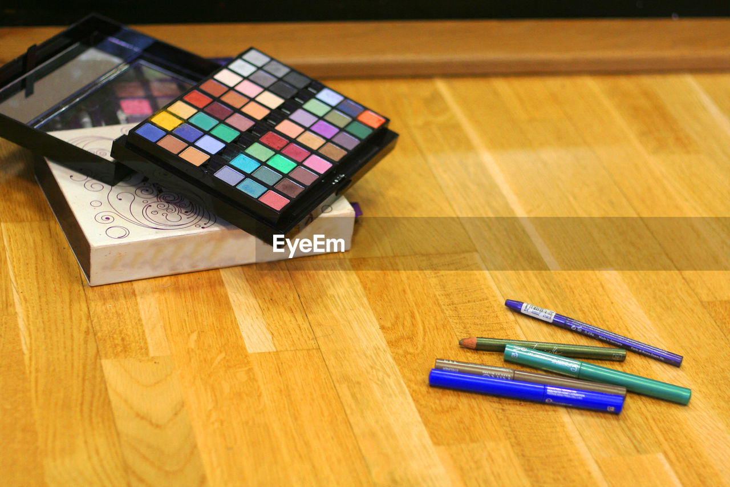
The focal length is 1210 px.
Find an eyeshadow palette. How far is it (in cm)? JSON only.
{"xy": [258, 142], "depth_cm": 90.1}
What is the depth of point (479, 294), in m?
0.909
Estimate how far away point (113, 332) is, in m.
0.838
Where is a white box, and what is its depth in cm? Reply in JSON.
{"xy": [158, 223], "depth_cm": 87.3}
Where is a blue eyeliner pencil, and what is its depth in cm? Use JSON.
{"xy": [526, 390], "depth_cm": 82.5}
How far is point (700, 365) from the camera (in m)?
0.872
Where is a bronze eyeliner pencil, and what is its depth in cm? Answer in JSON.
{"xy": [527, 377], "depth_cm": 83.5}
